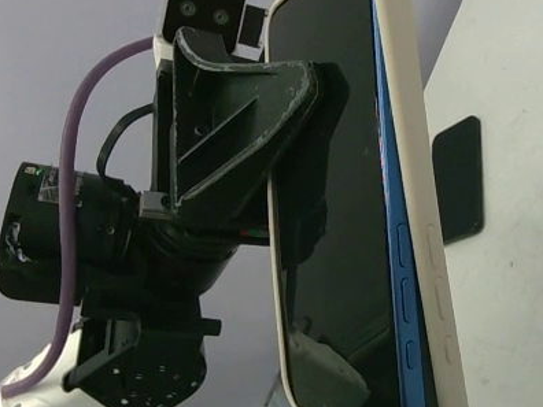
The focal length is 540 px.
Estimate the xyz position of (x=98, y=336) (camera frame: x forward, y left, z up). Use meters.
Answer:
(0.319, 0.097, -0.074)

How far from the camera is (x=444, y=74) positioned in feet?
1.967

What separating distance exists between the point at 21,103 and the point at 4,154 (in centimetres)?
6.0

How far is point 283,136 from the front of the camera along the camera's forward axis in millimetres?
163

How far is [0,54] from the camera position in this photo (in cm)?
59.6

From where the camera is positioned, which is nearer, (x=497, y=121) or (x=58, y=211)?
(x=58, y=211)

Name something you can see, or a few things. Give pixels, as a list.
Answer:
- cream case (438,292)

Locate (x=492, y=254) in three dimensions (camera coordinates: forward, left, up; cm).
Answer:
(46.3, -19.5, -4.5)

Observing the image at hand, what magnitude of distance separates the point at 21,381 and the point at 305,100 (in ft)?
0.877

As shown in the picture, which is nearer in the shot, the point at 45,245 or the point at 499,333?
the point at 45,245

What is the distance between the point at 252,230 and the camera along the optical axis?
22.2 centimetres

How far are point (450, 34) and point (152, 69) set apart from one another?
1.170 feet

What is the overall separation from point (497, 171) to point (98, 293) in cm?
36.5

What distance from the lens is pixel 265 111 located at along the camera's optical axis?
0.547 ft

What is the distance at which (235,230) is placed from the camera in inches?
8.89

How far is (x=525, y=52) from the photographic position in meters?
0.497

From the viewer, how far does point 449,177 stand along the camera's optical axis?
0.544 m

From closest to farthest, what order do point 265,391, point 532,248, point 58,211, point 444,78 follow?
point 58,211, point 532,248, point 444,78, point 265,391
